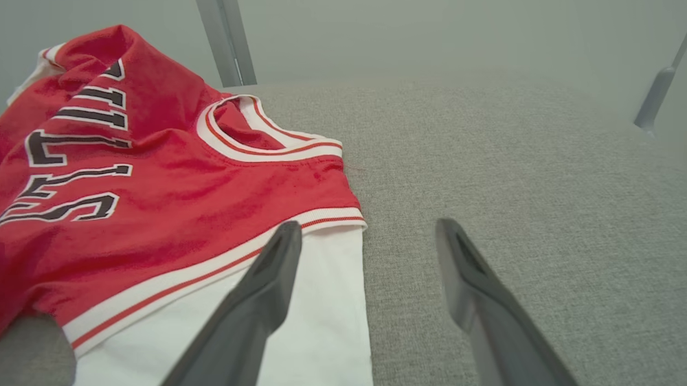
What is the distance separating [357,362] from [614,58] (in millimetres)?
934

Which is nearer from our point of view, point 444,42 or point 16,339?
point 16,339

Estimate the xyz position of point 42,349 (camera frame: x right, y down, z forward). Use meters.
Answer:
(-0.152, 0.079, 0.167)

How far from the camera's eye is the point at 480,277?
0.08 meters

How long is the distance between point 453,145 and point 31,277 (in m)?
0.29

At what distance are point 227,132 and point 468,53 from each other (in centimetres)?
60.8

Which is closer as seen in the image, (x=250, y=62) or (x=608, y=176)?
(x=608, y=176)

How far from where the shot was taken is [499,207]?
225 mm

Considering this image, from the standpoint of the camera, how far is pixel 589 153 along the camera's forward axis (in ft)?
0.89

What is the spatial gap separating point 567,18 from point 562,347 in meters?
0.77

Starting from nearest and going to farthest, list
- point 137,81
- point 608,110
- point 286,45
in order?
point 137,81, point 608,110, point 286,45

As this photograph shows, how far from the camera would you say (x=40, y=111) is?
0.770ft

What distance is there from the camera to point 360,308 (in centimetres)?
17.5

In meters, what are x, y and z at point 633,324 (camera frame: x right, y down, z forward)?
(0.148, 0.067, 0.161)

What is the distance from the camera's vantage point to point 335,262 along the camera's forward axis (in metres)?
0.20

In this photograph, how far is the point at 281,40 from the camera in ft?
2.20

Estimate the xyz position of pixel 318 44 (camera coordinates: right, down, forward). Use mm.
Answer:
(-49, -295, 678)

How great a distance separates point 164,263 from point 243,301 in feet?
0.47

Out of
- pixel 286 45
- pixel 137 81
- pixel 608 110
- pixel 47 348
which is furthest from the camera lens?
pixel 286 45

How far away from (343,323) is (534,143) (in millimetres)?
227

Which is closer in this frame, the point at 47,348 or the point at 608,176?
the point at 47,348

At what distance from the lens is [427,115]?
0.33 metres

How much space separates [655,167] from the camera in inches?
10.11
